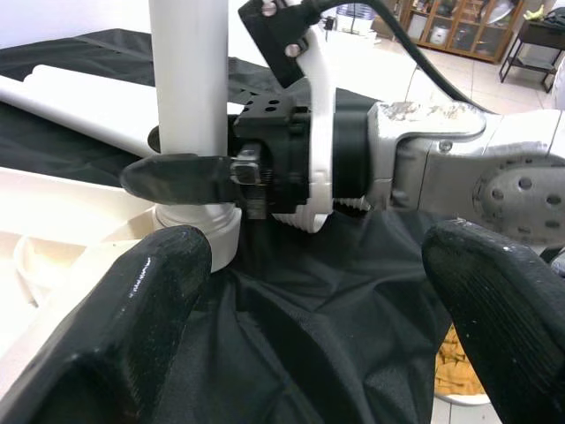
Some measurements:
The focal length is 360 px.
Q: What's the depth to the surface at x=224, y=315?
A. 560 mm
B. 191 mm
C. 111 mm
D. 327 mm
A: B
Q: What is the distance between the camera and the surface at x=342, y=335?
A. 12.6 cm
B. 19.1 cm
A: B
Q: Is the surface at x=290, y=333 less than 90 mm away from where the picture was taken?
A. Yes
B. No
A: B
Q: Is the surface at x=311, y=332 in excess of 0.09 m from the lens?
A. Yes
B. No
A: A
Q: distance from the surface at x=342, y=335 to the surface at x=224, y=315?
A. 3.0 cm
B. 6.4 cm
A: B
